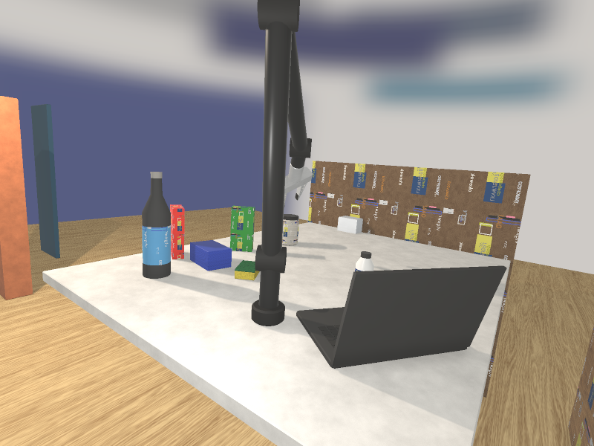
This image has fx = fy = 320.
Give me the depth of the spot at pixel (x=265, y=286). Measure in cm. 69.8 centimetres from the camera.
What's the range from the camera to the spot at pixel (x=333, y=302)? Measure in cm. The camera is 85.1 centimetres from the spot at pixel (x=333, y=302).
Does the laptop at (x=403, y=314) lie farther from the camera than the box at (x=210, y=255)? no
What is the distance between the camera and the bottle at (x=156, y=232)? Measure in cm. Maybe 89.8 centimetres.
